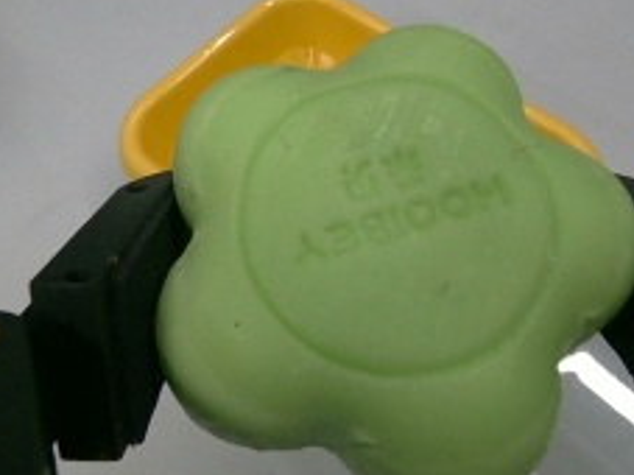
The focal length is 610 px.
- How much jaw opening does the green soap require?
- about 2.2 inches
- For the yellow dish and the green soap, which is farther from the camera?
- the yellow dish
